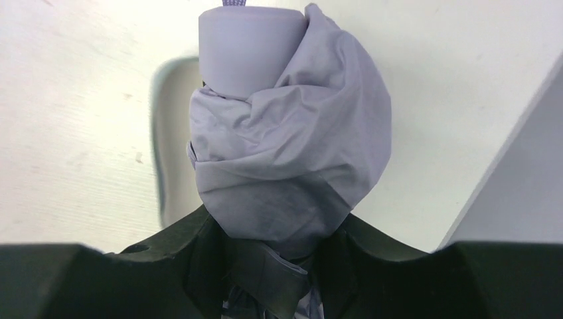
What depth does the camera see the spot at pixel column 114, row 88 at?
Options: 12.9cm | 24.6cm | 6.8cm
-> 24.6cm
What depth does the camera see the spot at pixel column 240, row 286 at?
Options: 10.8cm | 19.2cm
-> 10.8cm
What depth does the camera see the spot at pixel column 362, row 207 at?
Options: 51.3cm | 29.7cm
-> 29.7cm
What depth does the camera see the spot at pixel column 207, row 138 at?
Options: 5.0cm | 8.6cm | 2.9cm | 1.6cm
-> 8.6cm
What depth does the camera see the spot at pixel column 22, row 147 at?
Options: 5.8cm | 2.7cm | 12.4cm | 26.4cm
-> 26.4cm
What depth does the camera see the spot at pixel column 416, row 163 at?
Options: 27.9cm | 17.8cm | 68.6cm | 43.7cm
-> 27.9cm
